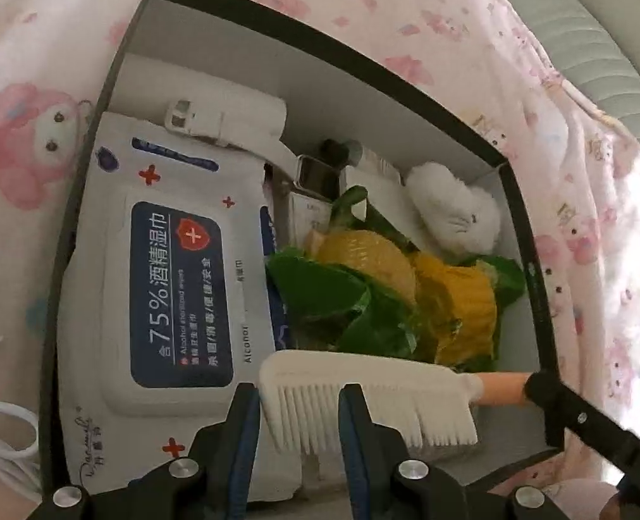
distance from camera to the dark open box at x=494, y=154? -> about 29.3 cm
Out of point x=297, y=497 and the orange handle at x=501, y=388, which is closer in? -> point x=297, y=497
Camera-to-point x=353, y=303 range? -> about 16.4 cm
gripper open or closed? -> The gripper is open, with its two fingers apart.
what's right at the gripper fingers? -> white comb-like brush
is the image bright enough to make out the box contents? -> yes, well lit
Distance of point x=327, y=173 from the lens? -> about 25.0 cm
